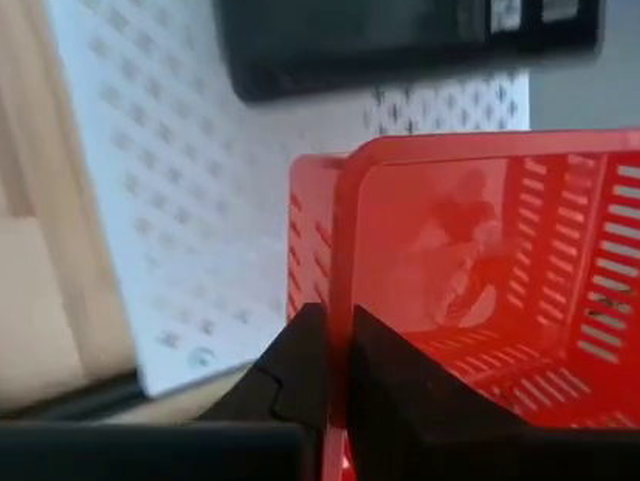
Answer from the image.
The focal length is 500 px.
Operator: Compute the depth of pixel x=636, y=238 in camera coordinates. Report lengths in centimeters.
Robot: 18.6 cm.
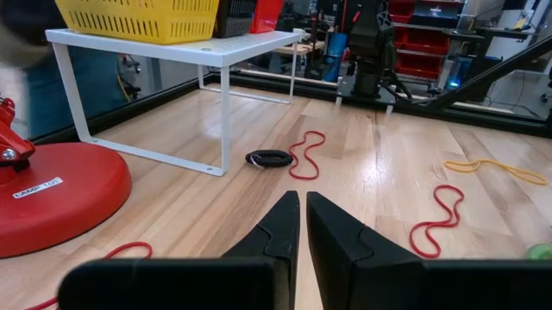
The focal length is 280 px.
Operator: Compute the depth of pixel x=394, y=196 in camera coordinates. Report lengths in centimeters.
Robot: 31.8 cm.
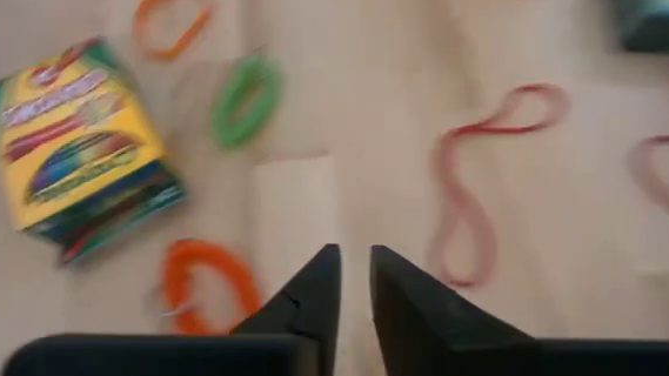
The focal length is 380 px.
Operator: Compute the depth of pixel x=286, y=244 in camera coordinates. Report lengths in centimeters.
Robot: 19.2 cm.
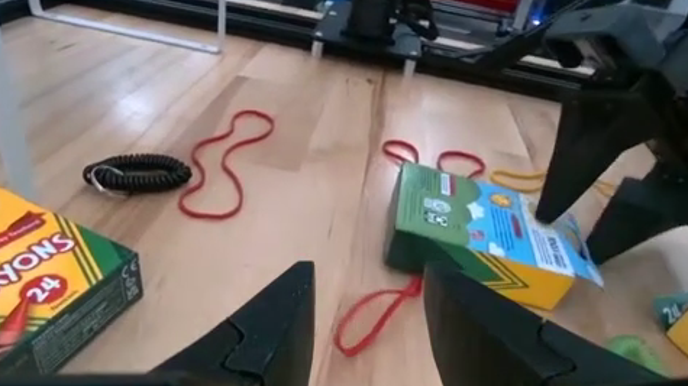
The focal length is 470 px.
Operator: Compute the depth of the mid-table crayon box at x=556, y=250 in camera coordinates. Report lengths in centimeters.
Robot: 25.5 cm.
